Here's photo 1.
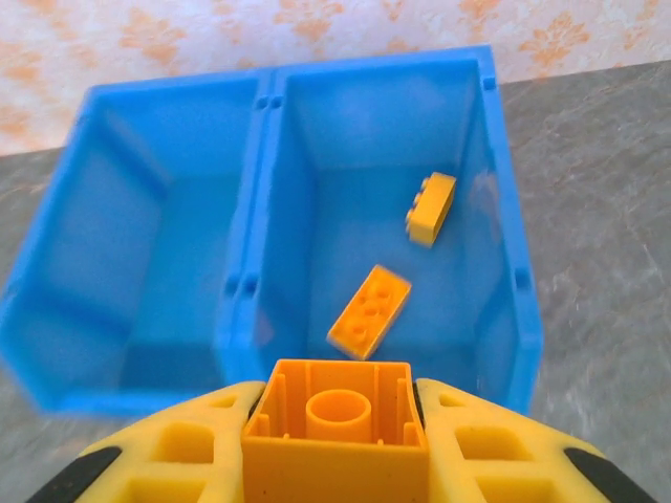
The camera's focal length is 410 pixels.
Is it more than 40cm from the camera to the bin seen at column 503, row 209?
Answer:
No.
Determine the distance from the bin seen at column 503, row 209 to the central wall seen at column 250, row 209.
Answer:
14.5cm.
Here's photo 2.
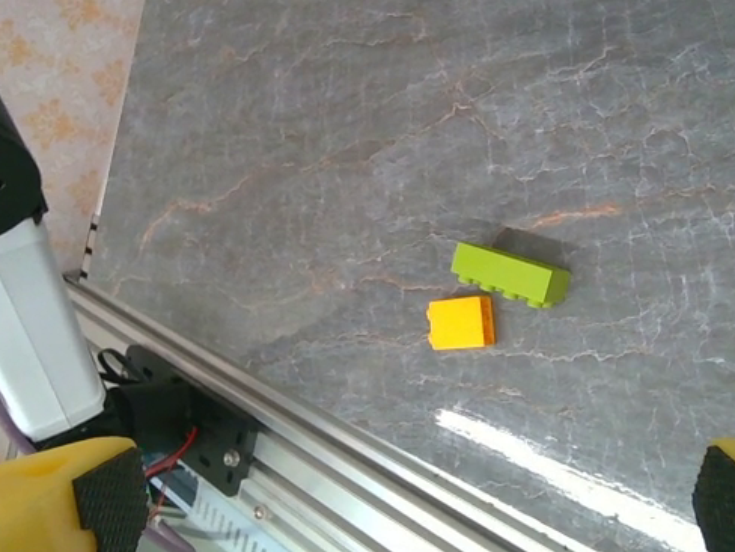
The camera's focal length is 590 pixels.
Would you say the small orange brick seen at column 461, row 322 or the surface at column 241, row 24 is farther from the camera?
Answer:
The surface at column 241, row 24.
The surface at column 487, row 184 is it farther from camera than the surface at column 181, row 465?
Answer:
No.
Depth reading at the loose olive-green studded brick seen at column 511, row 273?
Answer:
33.6cm.
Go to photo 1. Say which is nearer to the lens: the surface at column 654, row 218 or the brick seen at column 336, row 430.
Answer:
The brick seen at column 336, row 430.
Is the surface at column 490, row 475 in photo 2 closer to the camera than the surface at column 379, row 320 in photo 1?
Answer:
No.
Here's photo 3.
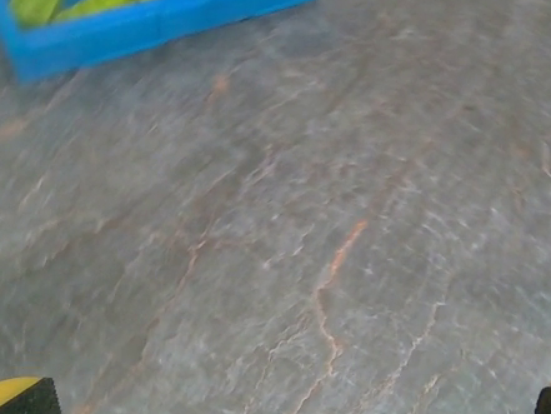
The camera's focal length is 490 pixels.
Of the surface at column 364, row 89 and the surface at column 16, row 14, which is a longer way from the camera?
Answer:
The surface at column 364, row 89.
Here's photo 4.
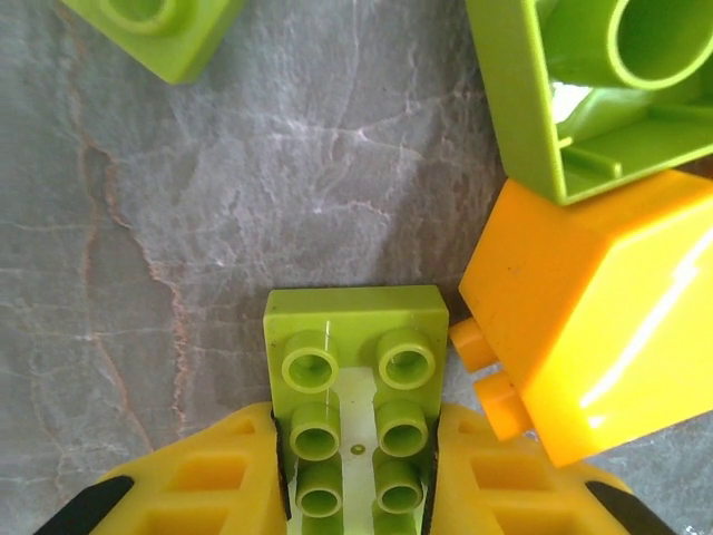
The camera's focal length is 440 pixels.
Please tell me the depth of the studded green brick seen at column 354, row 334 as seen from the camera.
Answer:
7.6cm.
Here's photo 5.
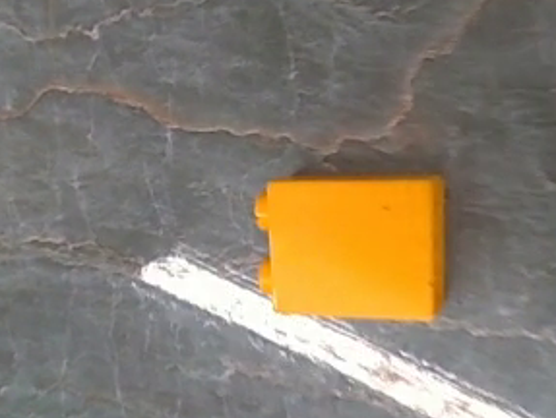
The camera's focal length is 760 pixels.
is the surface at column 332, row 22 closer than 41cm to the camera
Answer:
Yes.
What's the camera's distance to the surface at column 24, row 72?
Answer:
21.1cm.
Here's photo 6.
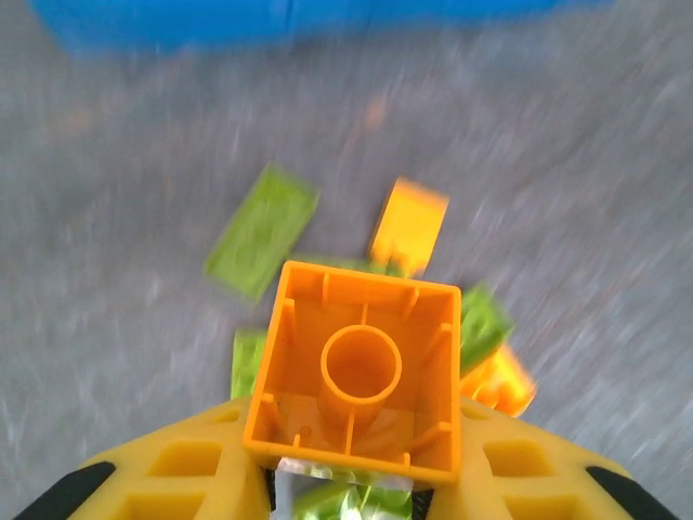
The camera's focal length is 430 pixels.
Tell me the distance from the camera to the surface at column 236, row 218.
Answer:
21.9cm.
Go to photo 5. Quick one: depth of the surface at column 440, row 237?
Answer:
17.3cm.
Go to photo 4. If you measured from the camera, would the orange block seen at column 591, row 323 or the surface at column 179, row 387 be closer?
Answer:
The orange block seen at column 591, row 323.
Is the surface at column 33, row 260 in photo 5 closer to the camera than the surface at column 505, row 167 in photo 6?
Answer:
Yes.
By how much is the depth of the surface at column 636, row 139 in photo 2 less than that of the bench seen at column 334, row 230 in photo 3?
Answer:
5.8cm.
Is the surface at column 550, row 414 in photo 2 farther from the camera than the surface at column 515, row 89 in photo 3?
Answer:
No.
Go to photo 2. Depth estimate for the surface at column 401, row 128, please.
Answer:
43.0cm.
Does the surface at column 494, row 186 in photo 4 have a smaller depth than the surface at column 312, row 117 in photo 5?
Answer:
Yes.
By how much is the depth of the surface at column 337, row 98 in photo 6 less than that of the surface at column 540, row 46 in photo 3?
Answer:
28.2cm.
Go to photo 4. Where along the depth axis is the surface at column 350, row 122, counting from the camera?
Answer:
7.1cm.
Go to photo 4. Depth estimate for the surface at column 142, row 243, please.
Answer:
7.8cm.
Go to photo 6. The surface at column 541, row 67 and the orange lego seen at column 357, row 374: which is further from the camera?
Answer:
The surface at column 541, row 67.
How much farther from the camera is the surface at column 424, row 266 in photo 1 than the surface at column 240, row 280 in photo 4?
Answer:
24.8cm.
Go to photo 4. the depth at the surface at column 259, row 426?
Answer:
8.1cm.
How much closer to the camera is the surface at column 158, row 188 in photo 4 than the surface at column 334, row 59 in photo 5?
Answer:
10.7cm.
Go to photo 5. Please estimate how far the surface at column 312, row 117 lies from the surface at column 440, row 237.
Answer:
4.2cm.
